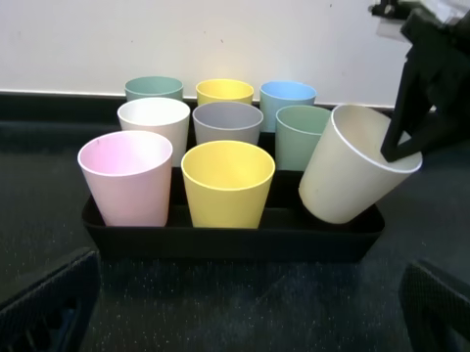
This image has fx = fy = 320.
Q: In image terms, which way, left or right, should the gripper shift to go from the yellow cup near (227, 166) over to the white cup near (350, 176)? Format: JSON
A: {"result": "right"}
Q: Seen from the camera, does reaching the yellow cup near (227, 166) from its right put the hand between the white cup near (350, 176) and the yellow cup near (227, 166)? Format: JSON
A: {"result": "yes"}
